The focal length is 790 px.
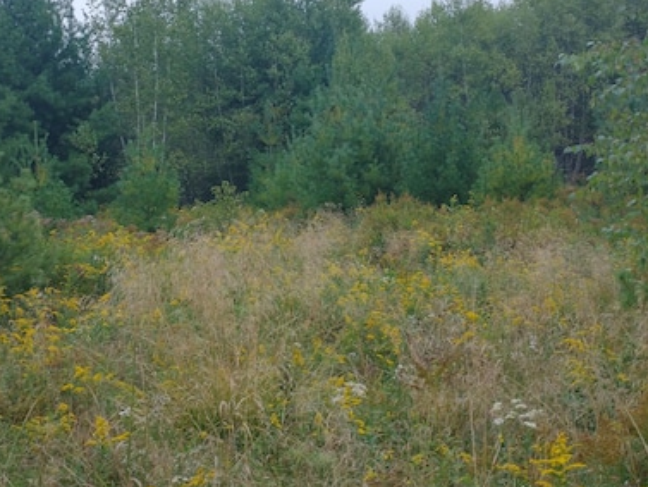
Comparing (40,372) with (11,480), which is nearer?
(11,480)

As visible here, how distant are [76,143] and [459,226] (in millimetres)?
13467

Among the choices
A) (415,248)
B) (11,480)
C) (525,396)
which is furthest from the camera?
(415,248)

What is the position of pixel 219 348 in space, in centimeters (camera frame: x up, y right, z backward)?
(-67, -68, -512)

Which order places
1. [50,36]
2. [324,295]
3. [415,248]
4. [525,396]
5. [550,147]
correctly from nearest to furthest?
[525,396], [324,295], [415,248], [50,36], [550,147]

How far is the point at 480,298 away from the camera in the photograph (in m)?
6.55

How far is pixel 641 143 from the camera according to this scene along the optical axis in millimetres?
4343

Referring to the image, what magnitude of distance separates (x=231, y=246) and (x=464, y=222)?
11.1 ft

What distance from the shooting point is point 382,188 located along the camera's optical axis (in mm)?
14219

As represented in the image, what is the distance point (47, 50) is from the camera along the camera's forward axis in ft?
68.6

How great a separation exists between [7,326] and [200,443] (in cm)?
286

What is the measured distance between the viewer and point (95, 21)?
25.0 metres

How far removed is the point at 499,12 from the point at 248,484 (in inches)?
1274

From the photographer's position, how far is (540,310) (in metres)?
5.91

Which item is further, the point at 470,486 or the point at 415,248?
the point at 415,248

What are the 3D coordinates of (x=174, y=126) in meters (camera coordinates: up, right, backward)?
(3.90, -4.99, -25.89)

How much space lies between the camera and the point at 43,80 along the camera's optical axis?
20.1m

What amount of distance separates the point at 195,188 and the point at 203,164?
44.2 inches

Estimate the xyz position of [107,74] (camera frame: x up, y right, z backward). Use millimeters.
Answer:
(5127, -6594, -23422)

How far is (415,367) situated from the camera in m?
4.83

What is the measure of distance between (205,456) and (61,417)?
896mm

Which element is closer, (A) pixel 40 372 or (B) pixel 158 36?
(A) pixel 40 372

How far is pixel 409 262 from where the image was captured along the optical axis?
27.8 ft
